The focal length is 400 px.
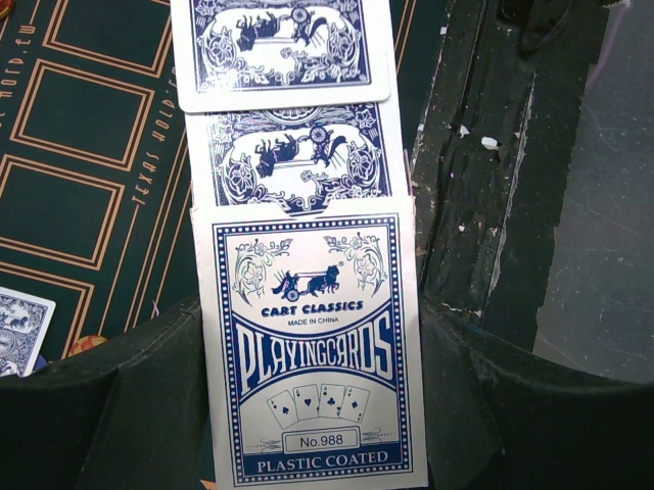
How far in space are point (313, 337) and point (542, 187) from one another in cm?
36.7

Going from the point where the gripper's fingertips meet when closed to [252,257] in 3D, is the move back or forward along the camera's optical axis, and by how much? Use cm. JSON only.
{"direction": "back", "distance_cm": 3.3}

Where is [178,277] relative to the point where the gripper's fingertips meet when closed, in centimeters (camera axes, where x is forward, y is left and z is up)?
(20.6, 12.4, -0.7)

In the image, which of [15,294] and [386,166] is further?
[15,294]

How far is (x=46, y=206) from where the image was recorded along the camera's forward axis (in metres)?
0.35

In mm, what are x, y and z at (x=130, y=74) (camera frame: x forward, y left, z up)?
(364, 174, 161)

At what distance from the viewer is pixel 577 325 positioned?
38.8 cm

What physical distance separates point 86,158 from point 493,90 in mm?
396

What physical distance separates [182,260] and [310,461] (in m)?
0.27

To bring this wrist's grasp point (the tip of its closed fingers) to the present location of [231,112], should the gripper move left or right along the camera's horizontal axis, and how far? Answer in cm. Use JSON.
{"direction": "left", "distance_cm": 2.4}

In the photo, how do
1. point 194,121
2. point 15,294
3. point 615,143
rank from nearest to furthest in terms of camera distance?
1. point 194,121
2. point 15,294
3. point 615,143

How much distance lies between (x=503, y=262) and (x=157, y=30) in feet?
1.29

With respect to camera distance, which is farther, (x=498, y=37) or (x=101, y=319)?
(x=498, y=37)

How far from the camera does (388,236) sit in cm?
11.8

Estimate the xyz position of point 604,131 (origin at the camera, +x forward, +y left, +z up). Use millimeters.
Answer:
(407, -293, 121)

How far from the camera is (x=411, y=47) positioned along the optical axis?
0.39 metres

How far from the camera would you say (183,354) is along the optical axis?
9.6 cm

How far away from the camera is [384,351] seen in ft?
0.29

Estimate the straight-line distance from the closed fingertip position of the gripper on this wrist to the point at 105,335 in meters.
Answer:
0.28

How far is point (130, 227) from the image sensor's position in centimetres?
35.4

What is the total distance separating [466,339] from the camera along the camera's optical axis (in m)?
0.09

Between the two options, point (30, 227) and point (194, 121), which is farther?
point (30, 227)

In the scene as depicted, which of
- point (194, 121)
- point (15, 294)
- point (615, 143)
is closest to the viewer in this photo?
point (194, 121)

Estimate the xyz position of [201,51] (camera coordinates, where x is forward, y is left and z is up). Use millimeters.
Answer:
(118, 35, 58)

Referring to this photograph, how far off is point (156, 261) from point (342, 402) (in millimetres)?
314

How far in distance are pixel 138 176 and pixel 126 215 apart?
3.8 cm

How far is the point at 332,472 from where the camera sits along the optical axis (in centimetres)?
11.9
